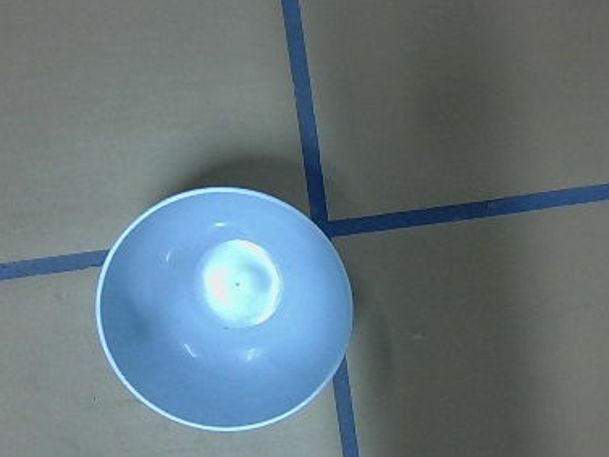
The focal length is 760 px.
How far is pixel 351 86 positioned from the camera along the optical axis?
16.93 inches

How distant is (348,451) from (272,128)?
0.211 metres

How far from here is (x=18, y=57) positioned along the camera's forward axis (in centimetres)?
43.4

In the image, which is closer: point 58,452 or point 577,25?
point 577,25

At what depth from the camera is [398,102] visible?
431 millimetres

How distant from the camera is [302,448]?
48.7cm

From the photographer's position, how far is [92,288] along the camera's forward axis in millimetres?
469

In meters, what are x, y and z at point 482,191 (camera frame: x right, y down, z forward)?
(0.105, -0.022, 0.441)

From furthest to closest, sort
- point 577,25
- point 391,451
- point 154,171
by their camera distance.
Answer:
point 391,451, point 154,171, point 577,25

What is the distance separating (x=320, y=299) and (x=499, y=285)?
0.365 ft

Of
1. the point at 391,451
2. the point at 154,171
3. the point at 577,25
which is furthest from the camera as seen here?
the point at 391,451

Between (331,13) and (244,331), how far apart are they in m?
0.193

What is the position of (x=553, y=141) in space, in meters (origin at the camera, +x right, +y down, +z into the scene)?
(0.145, -0.051, 0.431)

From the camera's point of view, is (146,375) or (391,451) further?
(391,451)

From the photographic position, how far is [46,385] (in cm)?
48.3

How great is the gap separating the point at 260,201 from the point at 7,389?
209 mm

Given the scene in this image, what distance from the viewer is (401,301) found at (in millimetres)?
461

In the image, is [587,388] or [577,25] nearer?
[577,25]

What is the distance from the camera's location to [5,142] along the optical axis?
0.447 m

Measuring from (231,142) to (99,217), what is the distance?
9.1 centimetres

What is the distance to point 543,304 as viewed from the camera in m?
0.455

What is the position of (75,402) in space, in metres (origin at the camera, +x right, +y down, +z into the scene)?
(-0.142, 0.109, 0.485)
